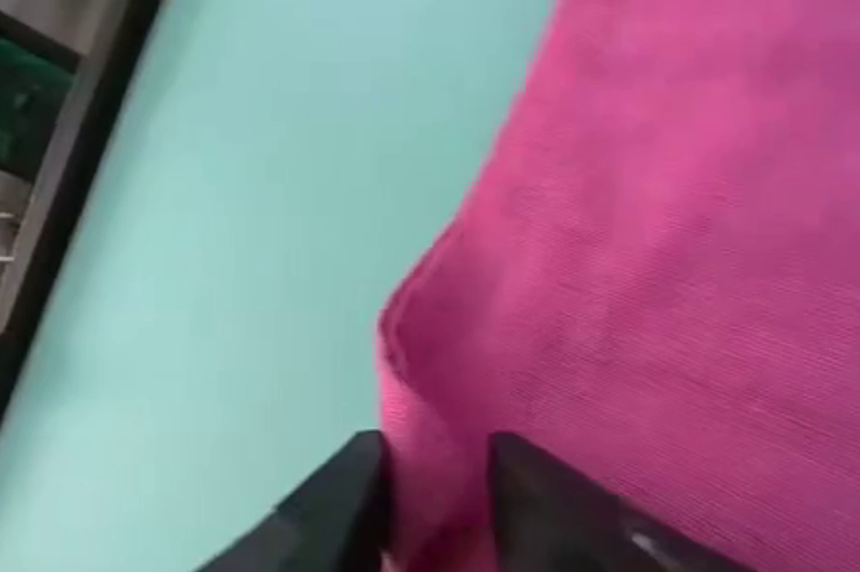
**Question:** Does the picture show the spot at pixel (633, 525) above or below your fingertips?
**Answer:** Below.

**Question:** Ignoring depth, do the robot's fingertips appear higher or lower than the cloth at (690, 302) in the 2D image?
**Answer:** Lower.

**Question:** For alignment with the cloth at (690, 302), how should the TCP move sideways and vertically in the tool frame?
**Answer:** Right by 5.1cm; up by 2.4cm.

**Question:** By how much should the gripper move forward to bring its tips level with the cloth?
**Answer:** 2.1cm.

